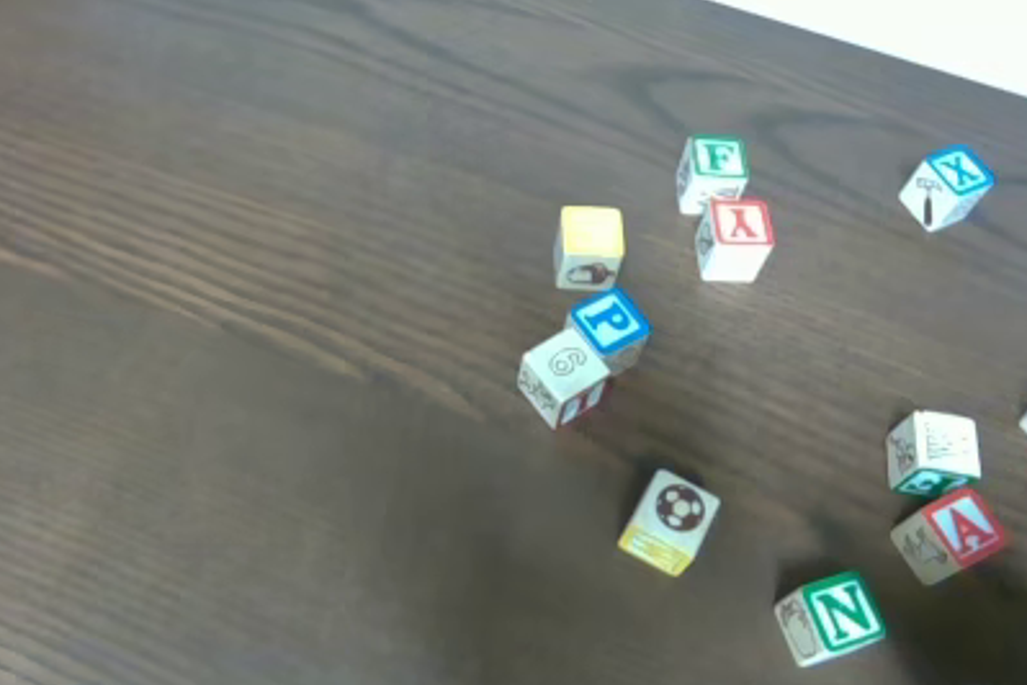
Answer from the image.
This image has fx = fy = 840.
Prompt: the pale block at (564, 374) how wide
A) 39 mm B) 21 mm
Response: A

Prompt: The plain-sided block at (673, 518) — how wide is it in reality?
A) 30 mm B) 56 mm
Response: A

Prompt: Camera-to-pale block at (564, 374) range?
A) 109 mm B) 58 mm C) 381 mm D) 204 mm
Response: C

Prompt: How far does the plain-sided block at (673, 518) sit from the pale block at (564, 374)?
A) 45 mm B) 82 mm
Response: B

